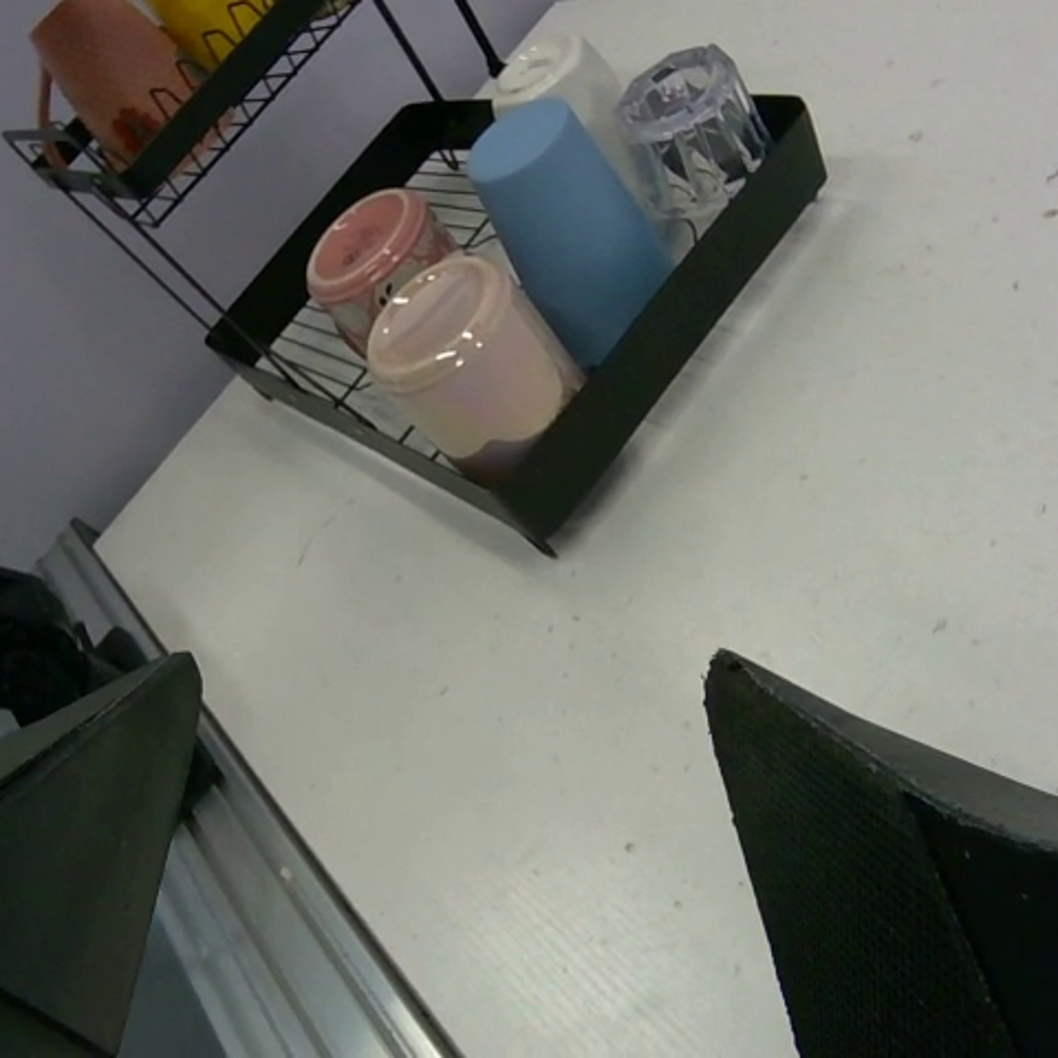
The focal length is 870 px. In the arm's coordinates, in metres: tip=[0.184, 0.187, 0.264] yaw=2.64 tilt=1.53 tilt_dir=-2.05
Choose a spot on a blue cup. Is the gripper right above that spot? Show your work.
Blue cup: pixel (587, 254)
Where the gripper would land: (822, 939)
Error right in the picture ≈ -0.016 m
Error up in the picture ≈ 0.313 m
Picture right, in the arm's axes = (cos(yaw), sin(yaw)) = (cos(2.64), sin(2.64)) = (-0.877, 0.481)
Picture up, in the arm's axes = (-sin(yaw), cos(yaw)) = (-0.481, -0.877)
Move = error right × picture right + error up × picture up = -0.016 × (-0.877, 0.481) + 0.313 × (-0.481, -0.877) = (-0.137, -0.282) m
Target = tip + move = (0.184, 0.187) + (-0.137, -0.282) = (0.047, -0.095) m
Length of the move = √((-0.137)² + (-0.282)²) = 0.314 m
Lined up (within 0.02 m)? 0.314 ≥ 0.02, so no
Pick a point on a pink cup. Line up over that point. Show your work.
Pink cup: pixel (386, 236)
Where the gripper would land: (822, 939)
Error right in the picture ≈ -0.111 m
Error up in the picture ≈ 0.344 m
Picture right, in the arm's axes = (cos(yaw), sin(yaw)) = (cos(2.64), sin(2.64)) = (-0.877, 0.481)
Picture up, in the arm's axes = (-sin(yaw), cos(yaw)) = (-0.481, -0.877)
Move = error right × picture right + error up × picture up = -0.111 × (-0.877, 0.481) + 0.344 × (-0.481, -0.877) = (-0.068, -0.355) m
Target = tip + move = (0.184, 0.187) + (-0.068, -0.355) = (0.116, -0.168) m
Length of the move = √((-0.068)² + (-0.355)²) = 0.361 m
Lined up already (within 0.02 m)? 0.361 ≥ 0.02, so no
